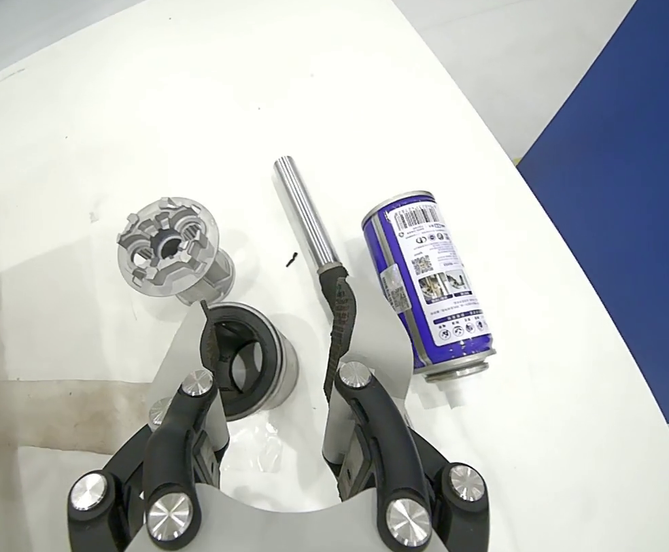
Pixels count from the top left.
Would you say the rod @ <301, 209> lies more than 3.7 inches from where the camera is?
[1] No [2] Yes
2
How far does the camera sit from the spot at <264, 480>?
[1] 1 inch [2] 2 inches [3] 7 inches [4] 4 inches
3
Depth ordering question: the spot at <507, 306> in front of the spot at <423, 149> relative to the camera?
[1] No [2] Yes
2
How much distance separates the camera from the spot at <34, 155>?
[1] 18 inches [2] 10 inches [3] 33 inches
2
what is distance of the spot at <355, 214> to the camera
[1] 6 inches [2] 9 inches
2
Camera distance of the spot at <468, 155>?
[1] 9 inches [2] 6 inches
1
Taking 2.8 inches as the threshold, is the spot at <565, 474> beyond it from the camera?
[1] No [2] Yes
2
